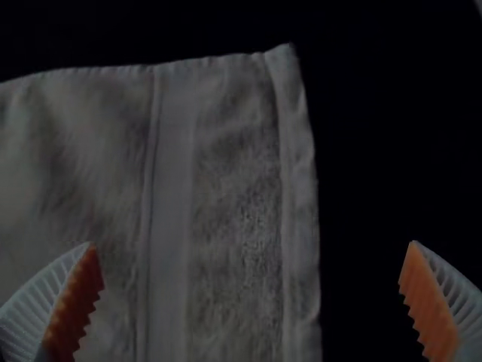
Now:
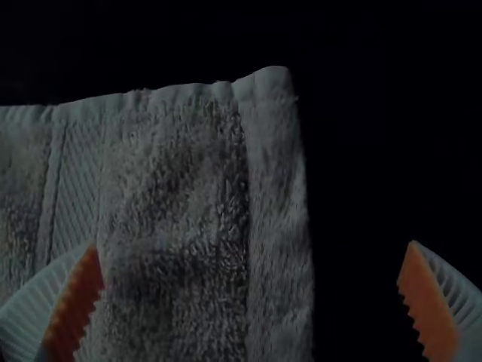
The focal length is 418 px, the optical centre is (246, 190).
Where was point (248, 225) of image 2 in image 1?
[277, 118]
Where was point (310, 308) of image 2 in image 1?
[312, 156]
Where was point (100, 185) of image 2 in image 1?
[191, 104]
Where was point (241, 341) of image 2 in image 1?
[276, 174]
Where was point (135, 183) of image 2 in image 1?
[213, 102]
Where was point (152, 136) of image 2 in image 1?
[221, 79]
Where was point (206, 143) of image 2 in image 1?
[252, 82]
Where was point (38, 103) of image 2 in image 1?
[141, 64]
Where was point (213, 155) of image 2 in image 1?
[256, 87]
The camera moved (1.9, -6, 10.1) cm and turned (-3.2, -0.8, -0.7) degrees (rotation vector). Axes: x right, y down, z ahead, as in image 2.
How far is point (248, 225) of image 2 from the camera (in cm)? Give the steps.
Same point in image 1: (277, 118)
Lens distortion: small
Without the rotation = (277, 118) rotated by (3.2, 0.8, 0.7) degrees = (284, 94)
Parallax in y = 94 - 225 = -131 px
Pixels from centre = 94 - 190 = -96 px
Depth = (focal length * move down - pixels from centre * move ahead) / parallax = (418 * (-6) - (-96) * 10.1) / (-131) = (-2508 - (-969.6)) / (-131) = -1538.4 / (-131) = 11.7 cm
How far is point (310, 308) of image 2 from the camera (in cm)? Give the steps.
Same point in image 1: (312, 156)
Lens distortion: too large to triangulate
Estimated depth ~ 10.6 cm
